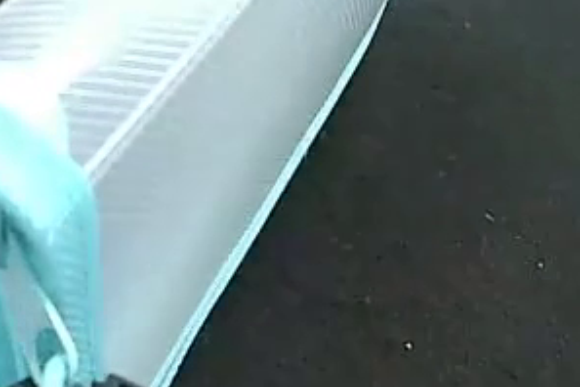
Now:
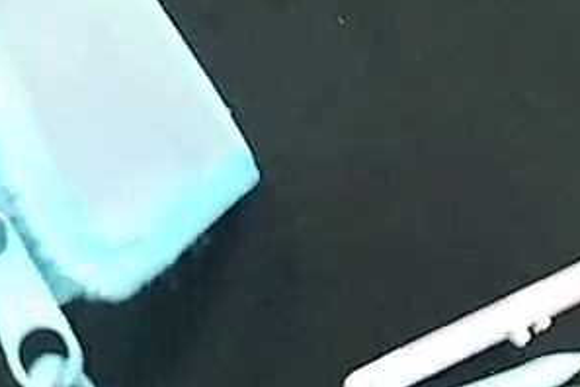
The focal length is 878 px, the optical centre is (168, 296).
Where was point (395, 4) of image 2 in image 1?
out of view
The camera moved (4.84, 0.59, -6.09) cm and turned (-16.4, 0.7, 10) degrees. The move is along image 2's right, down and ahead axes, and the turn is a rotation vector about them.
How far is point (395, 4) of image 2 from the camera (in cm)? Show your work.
In image 1: out of view, so can't triangulate
Depth by eye ~ 32.5 cm
